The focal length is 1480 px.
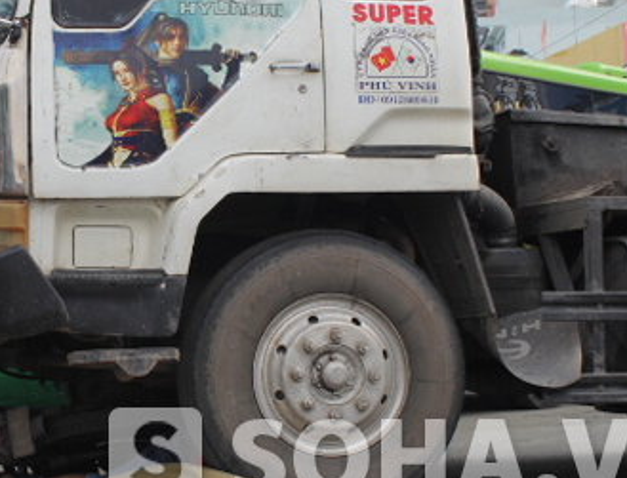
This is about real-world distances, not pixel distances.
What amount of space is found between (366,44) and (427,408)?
5.19ft

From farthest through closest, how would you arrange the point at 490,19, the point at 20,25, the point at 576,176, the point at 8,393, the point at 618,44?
the point at 490,19, the point at 618,44, the point at 8,393, the point at 576,176, the point at 20,25

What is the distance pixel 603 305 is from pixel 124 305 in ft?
7.19

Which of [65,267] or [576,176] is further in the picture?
[576,176]

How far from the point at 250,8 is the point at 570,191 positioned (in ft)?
6.46

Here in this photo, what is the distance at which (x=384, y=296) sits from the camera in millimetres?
6350

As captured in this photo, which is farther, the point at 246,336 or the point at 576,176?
the point at 576,176

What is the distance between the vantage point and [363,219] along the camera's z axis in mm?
6786

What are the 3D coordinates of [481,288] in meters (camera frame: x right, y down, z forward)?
(0.75, 0.22, 6.64)

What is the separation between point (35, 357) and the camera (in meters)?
6.55

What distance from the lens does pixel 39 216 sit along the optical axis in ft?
19.6

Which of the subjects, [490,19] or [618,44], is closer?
[618,44]

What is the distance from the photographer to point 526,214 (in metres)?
7.19

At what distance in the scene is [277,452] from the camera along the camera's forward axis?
619 cm

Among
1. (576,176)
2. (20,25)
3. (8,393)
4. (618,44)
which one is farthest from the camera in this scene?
(618,44)

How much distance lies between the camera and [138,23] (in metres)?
6.10

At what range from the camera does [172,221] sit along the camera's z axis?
19.9 feet

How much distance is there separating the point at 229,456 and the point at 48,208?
49.5 inches

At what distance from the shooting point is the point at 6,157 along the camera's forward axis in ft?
19.3

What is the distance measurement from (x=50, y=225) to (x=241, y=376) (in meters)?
1.00

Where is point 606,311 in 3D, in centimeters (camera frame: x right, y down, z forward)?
(132, 32, 673)

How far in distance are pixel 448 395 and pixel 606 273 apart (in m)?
1.07

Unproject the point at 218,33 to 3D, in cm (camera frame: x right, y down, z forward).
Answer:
(-40, -86, 618)
